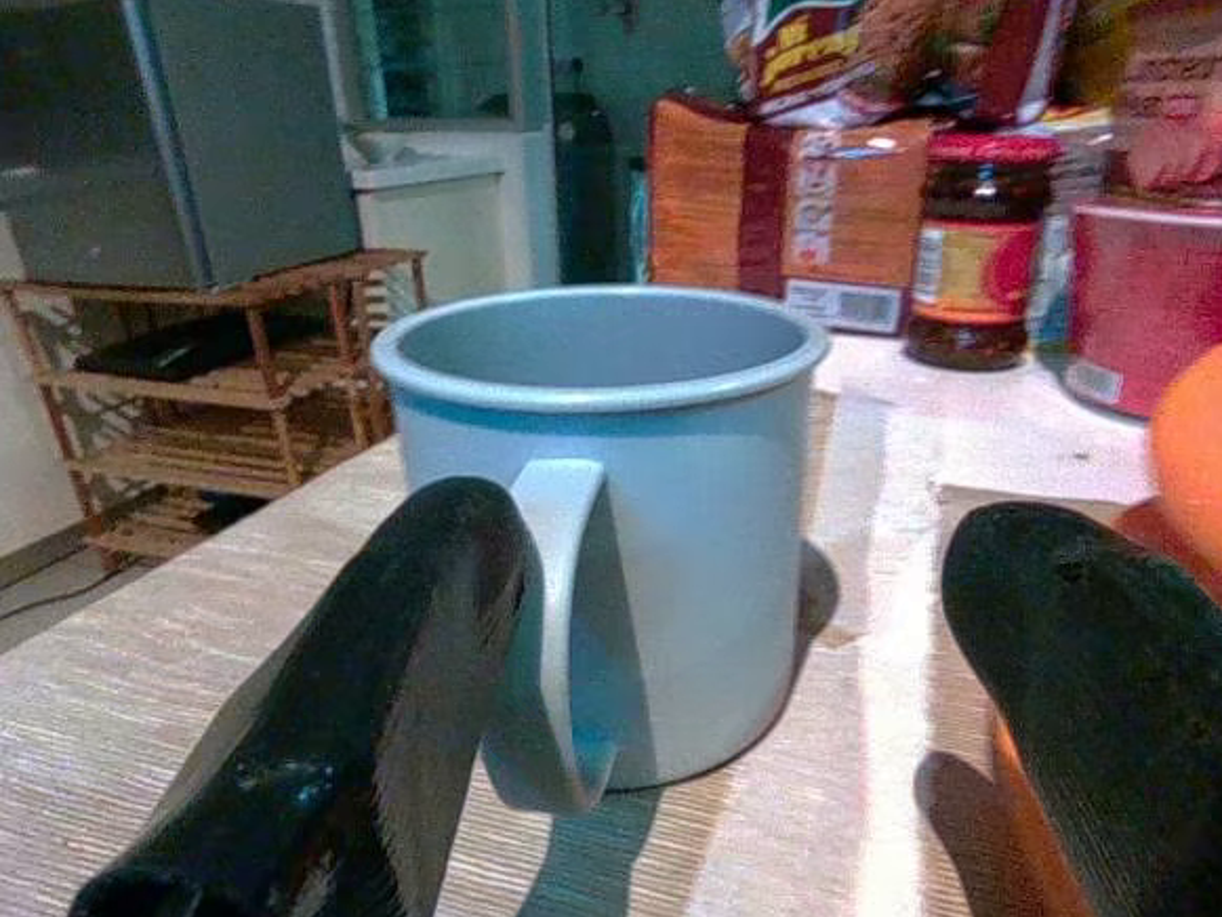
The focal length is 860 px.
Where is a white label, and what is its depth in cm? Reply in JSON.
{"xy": [844, 306], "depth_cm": 46.4}
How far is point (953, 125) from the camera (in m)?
0.420
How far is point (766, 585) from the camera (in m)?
0.153
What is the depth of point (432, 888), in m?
0.072
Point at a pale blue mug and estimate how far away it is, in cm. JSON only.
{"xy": [638, 415], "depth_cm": 12.5}
